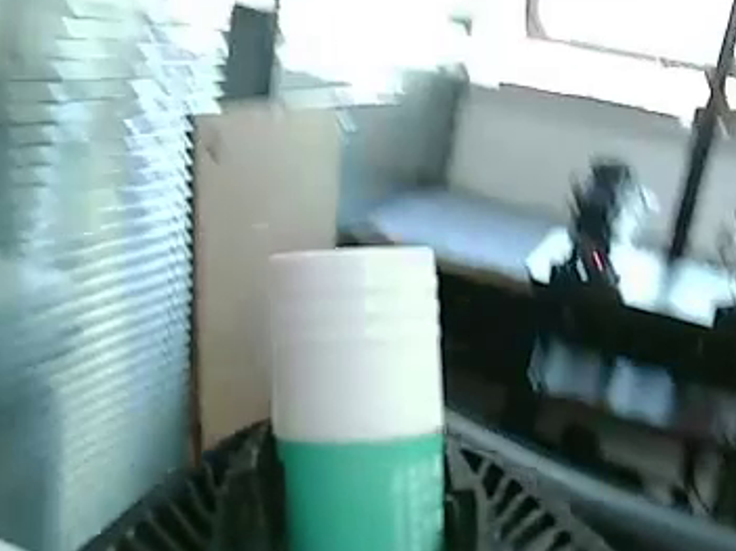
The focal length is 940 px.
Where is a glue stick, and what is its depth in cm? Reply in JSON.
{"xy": [365, 508], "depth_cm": 12.0}
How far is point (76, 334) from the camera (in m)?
1.095
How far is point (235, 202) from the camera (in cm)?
118.8
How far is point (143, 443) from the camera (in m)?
1.255
